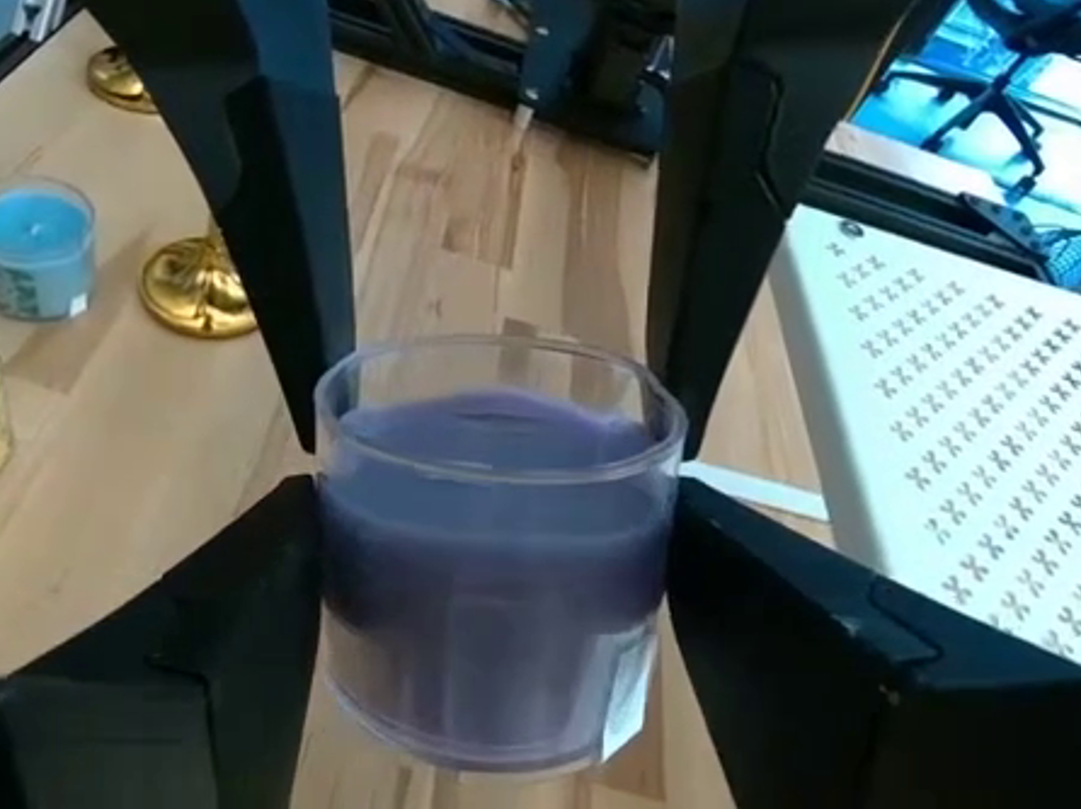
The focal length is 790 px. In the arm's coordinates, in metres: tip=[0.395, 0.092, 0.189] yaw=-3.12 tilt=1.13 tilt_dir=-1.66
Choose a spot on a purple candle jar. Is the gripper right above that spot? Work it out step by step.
Purple candle jar: pixel (498, 437)
Where the gripper would land: (506, 507)
Error right in the image: about -0.002 m
Error up in the image: about 0.007 m
Image right, in the arm's axes = (cos(yaw), sin(yaw)) = (cos(-3.12), sin(-3.12)) = (-1.000, -0.022)
Image up, in the arm's axes = (-sin(yaw), cos(yaw)) = (0.022, -1.000)
Move = error right * image right + error up * image up = -0.002 * (-1.000, -0.022) + 0.007 * (0.022, -1.000) = (0.002, -0.007) m
Target = tip + move = (0.395, 0.092) + (0.002, -0.007) = (0.397, 0.085) m
Distance to move = sqrt(0.002^2 + (-0.007)^2) = 0.007 m
Lined up (within 0.02 m)? 0.007 < 0.02, so yes
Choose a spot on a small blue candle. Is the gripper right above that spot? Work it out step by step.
Small blue candle: pixel (30, 214)
Where the gripper would land: (506, 507)
Error right in the image: about -0.156 m
Error up in the image: about 0.226 m
Image right, in the arm's axes = (cos(yaw), sin(yaw)) = (cos(-3.12), sin(-3.12)) = (-1.000, -0.022)
Image up, in the arm's axes = (-sin(yaw), cos(yaw)) = (0.022, -1.000)
Move = error right * image right + error up * image up = -0.156 * (-1.000, -0.022) + 0.226 * (0.022, -1.000) = (0.161, -0.223) m
Target = tip + move = (0.395, 0.092) + (0.161, -0.223) = (0.556, -0.131) m
Distance to move = sqrt(0.161^2 + (-0.223)^2) = 0.275 m
Lined up (within 0.02 m)? 0.275 >= 0.02, so no
